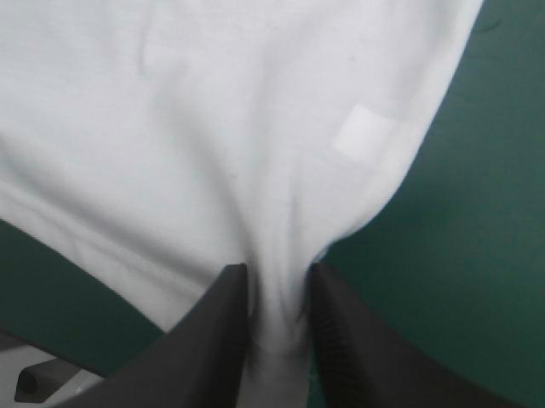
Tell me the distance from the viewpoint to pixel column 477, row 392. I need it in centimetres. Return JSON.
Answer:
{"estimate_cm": 6.3}
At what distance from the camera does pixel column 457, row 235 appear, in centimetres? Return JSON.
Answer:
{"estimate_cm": 17.3}
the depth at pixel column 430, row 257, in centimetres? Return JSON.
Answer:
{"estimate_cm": 17.7}
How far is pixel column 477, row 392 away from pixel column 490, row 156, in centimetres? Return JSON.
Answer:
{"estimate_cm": 12.4}
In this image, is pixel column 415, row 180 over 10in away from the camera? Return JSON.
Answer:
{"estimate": false}
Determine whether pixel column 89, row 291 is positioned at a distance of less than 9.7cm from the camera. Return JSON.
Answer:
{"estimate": false}
